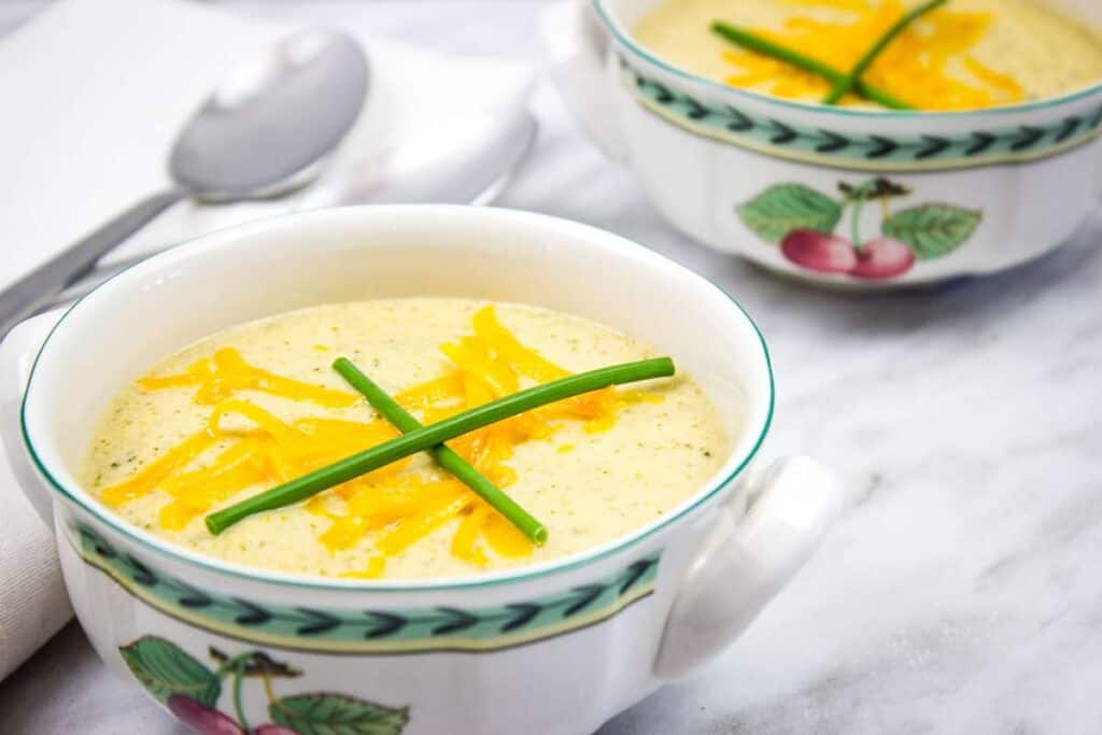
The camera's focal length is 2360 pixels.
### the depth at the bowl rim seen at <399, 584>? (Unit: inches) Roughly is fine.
About 15 inches.

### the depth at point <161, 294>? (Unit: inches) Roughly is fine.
About 18 inches.

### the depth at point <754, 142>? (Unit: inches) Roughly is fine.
About 22 inches.

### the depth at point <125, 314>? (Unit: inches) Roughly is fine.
About 18 inches.

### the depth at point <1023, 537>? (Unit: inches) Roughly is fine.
About 20 inches.

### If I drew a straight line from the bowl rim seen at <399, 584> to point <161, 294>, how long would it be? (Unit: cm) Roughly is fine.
About 11 centimeters.

